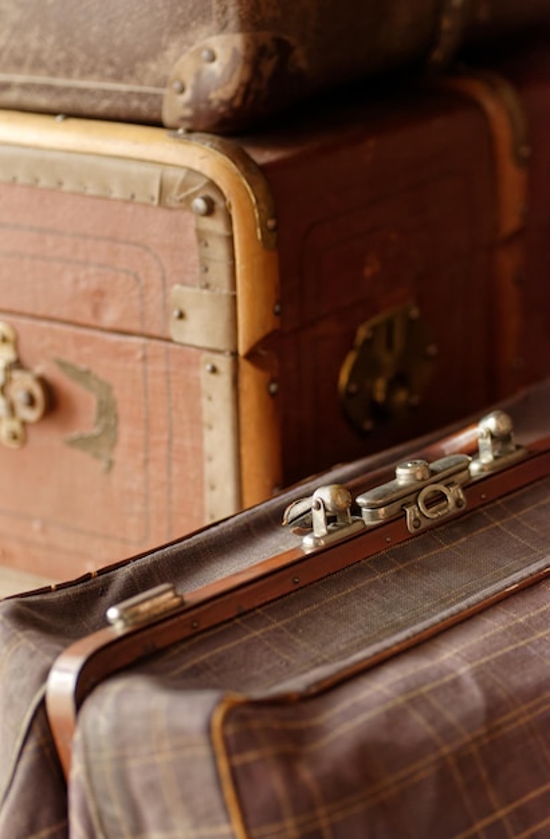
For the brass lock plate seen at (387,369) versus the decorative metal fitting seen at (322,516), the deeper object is the brass lock plate.
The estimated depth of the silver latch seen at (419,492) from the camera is 1.24 m.
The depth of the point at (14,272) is 1.46 m.
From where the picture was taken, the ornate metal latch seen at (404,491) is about 1.23 m away.
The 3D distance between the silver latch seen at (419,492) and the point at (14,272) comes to 0.38 m.
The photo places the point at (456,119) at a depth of 1.53 m.
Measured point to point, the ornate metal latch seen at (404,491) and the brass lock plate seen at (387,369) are 0.31 m apart.
